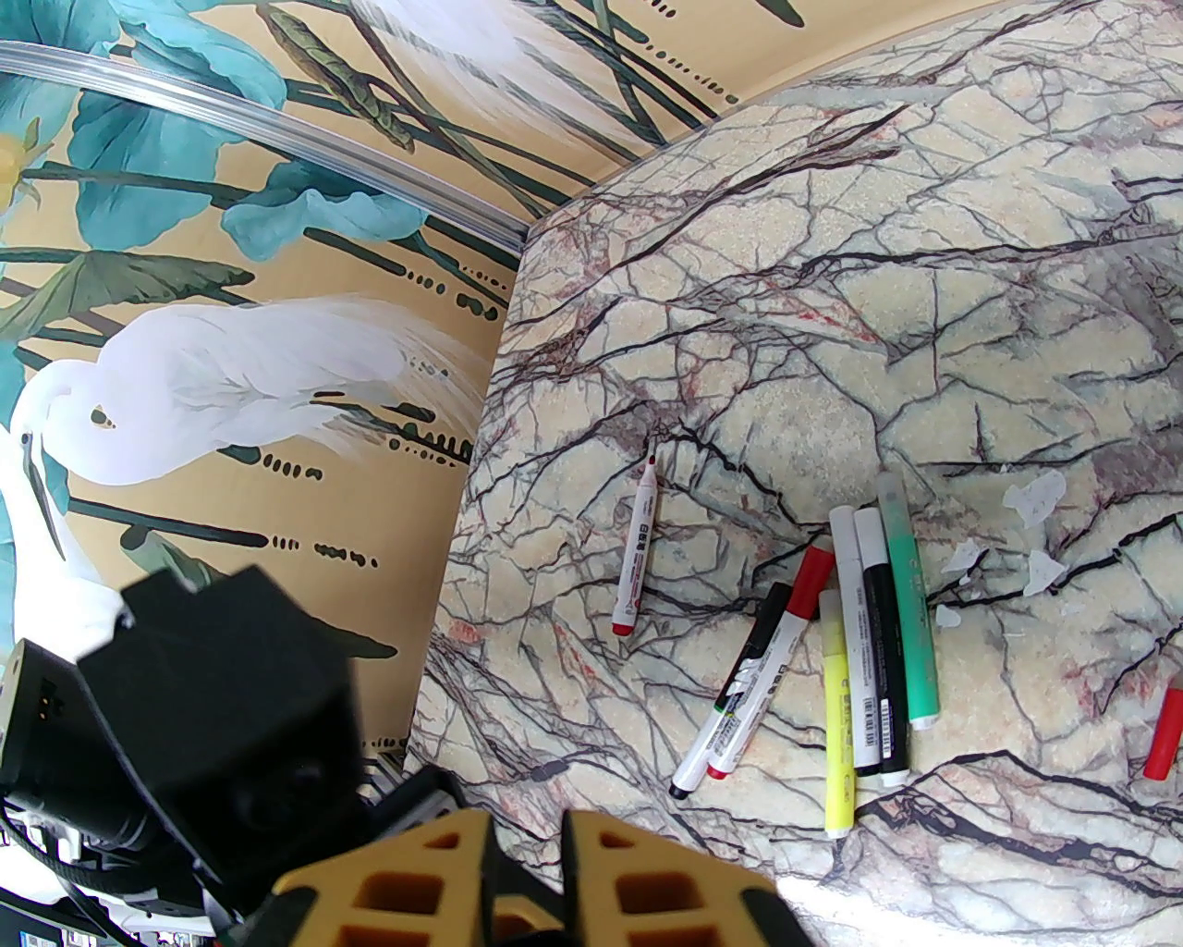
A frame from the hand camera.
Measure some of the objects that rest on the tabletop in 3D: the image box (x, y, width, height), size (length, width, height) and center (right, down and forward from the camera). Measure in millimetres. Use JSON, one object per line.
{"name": "white marker", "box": [612, 451, 45, 185], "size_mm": [127, 11, 16], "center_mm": [36, 51, 438]}

